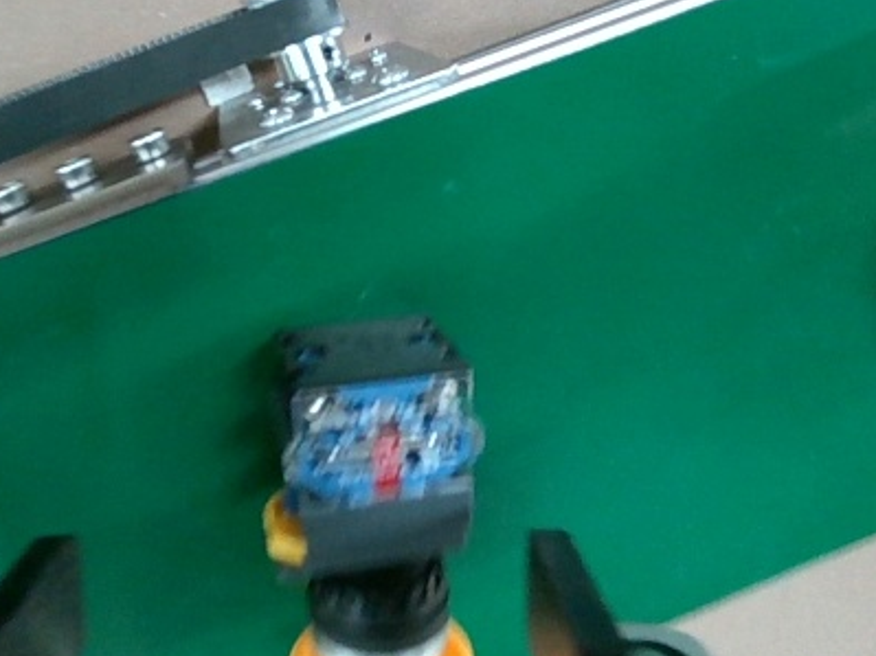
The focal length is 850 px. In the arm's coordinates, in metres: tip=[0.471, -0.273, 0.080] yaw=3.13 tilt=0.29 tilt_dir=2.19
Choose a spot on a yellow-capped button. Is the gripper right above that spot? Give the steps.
Yellow-capped button: at (376, 457)
Going straight down, the gripper lands at: (306, 559)
Error right in the picture ≈ 0.013 m
Error up in the picture ≈ 0.023 m
Picture right, in the arm's axes = (cos(yaw), sin(yaw)) = (cos(3.13), sin(3.13)) = (-1.000, 0.012)
Picture up, in the arm's axes = (-sin(yaw), cos(yaw)) = (-0.012, -1.000)
Move = error right * picture right + error up * picture up = 0.013 * (-1.000, 0.012) + 0.023 * (-0.012, -1.000) = (-0.013, -0.023) m
New position = tip + move = (0.471, -0.273) + (-0.013, -0.023) = (0.458, -0.296) m
Distance to move = sqrt((-0.013)^2 + (-0.023)^2) = 0.026 m
Lined up (within 0.02 m)? 0.026 >= 0.02, so no
